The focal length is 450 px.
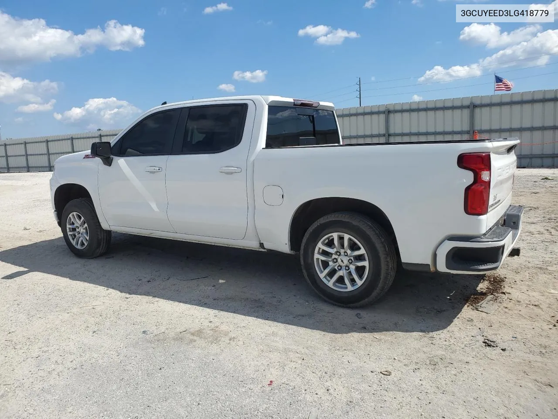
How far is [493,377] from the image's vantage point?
285 centimetres

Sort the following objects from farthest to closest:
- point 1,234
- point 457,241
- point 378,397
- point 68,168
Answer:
point 1,234, point 68,168, point 457,241, point 378,397

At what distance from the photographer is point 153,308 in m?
4.24

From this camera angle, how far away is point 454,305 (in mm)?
4086

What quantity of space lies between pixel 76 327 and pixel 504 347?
345cm

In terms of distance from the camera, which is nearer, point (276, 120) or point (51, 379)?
point (51, 379)

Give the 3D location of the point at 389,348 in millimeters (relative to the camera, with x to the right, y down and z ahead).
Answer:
(821, 1028, 3318)

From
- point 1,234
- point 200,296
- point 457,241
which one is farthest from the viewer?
point 1,234

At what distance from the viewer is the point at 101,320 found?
4.00m

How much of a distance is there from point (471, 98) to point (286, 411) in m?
19.3

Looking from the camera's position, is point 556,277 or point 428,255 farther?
point 556,277

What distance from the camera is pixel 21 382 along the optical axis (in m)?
3.01

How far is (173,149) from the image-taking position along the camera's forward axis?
5105 mm

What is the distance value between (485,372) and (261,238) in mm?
2344

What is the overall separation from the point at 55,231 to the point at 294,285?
221 inches

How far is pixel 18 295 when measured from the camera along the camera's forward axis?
4.75 metres

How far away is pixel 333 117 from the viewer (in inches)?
234

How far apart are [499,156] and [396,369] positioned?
1.94 m

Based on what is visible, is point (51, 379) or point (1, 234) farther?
point (1, 234)

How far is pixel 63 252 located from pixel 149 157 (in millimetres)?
2483

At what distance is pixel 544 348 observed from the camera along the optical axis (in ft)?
10.5

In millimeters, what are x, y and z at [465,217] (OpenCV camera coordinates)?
(1422, 62, 3408)

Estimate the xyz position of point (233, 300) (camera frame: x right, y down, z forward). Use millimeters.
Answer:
(-444, 895, 4398)
